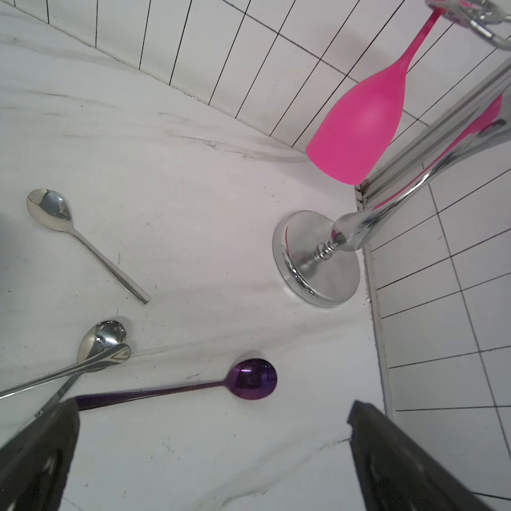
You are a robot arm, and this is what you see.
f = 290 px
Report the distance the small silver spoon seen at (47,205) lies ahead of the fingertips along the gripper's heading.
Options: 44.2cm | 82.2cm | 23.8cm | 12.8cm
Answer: 23.8cm
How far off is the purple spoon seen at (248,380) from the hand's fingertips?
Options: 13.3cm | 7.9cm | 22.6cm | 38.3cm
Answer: 22.6cm
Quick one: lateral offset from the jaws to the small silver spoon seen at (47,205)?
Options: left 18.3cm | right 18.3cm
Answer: left 18.3cm
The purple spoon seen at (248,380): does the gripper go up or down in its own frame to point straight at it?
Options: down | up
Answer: down
